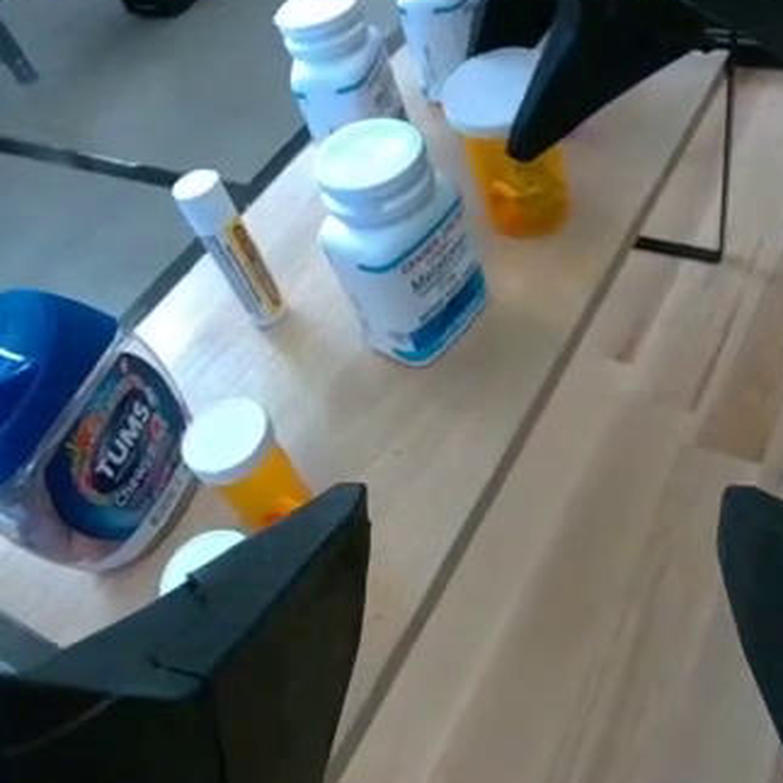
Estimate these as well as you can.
Prompt: State the lateral offset of the blue-lidded jar seen at 49,430 with respect to the gripper tips. (Unit: cm) Tell me briefly.
Response: Approximately 14.2 cm to the left.

Prompt: In the gripper frame, how far must I translate up or down so I'm aligned with the white bottle seen at 406,241? (Unit: cm) Tell me briefly.
Response: Roughly 0.9 cm up.

Prompt: can u tell if the white bottle seen at 406,241 is left or right of gripper
Tell me briefly.
Response: For the white bottle seen at 406,241, it's left.

Prompt: if the hand moves 5 cm straight ahead, does it still fall short of the blue-lidded jar seen at 49,430
Return a boolean.
Response: true

Prompt: If we only count the gripper's forward direction, how far is the white bottle seen at 406,241 from the fingertips? (Unit: cm) Tell me briefly.
Response: Around 18.2 cm to go.

